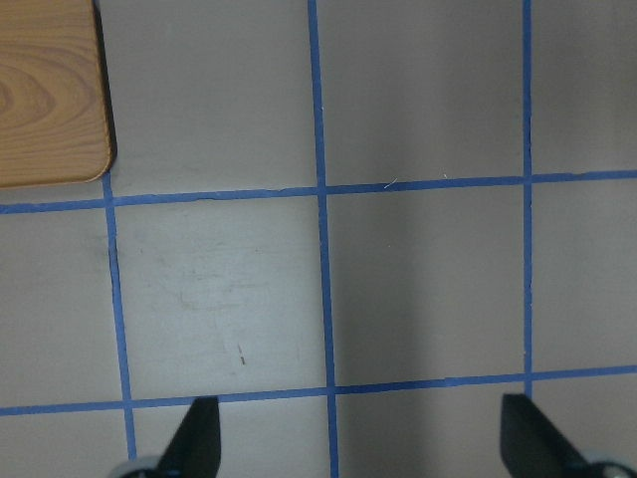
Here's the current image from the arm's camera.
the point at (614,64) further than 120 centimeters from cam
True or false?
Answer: false
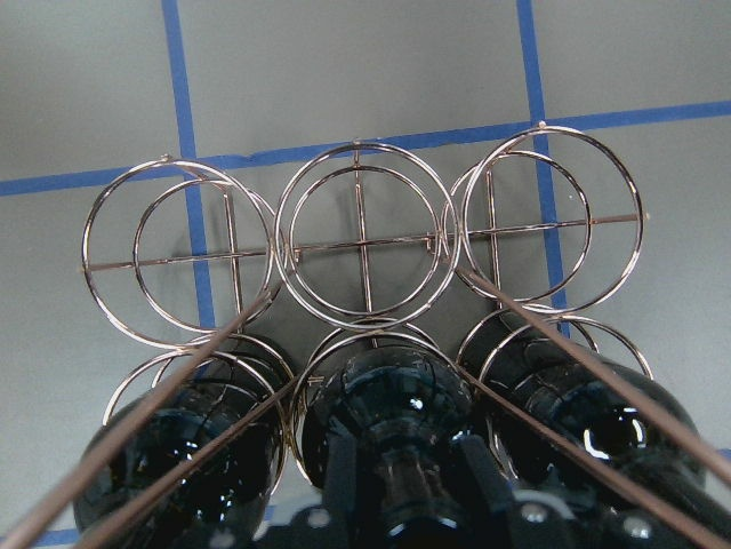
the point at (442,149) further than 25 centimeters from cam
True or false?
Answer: true
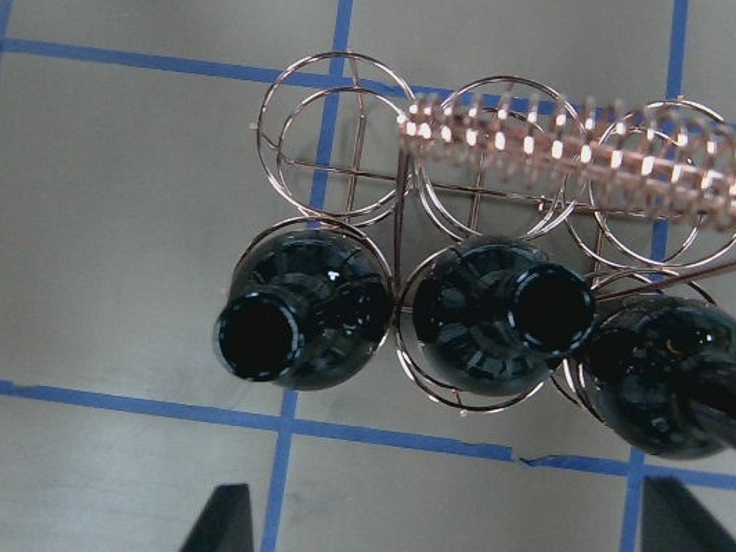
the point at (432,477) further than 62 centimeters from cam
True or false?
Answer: false
